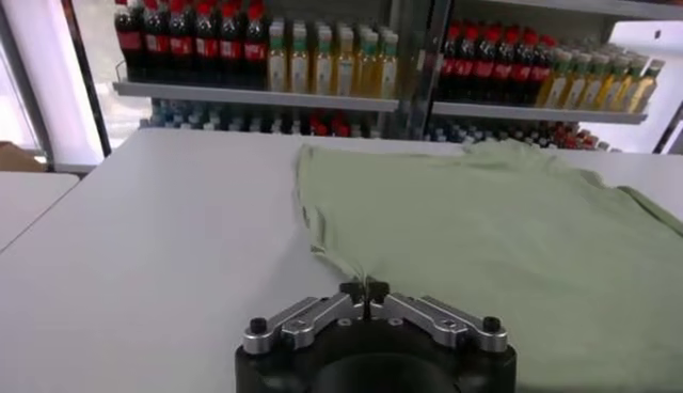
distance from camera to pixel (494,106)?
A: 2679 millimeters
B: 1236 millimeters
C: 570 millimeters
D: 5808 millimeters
B: 1236 millimeters

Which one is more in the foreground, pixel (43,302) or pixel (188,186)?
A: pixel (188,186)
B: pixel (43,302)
B: pixel (43,302)

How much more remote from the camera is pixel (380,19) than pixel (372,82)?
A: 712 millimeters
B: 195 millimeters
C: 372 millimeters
B: 195 millimeters

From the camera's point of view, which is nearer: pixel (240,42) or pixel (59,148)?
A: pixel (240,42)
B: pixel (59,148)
A: pixel (240,42)

